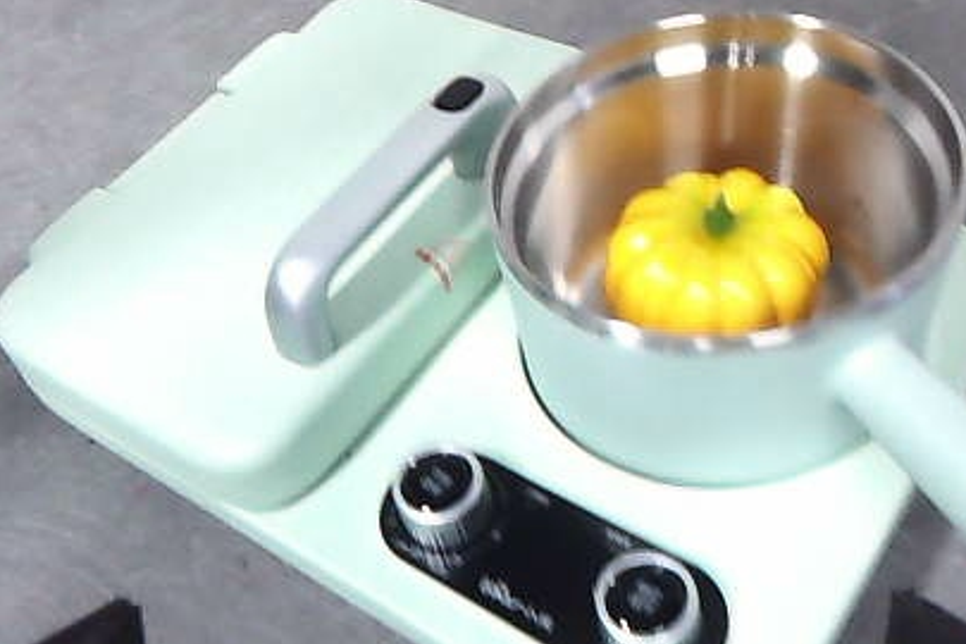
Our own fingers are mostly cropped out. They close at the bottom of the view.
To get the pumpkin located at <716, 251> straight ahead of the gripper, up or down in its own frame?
Down.

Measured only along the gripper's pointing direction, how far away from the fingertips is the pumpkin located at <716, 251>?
~26.3 centimetres.

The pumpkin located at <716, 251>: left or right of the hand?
Right.

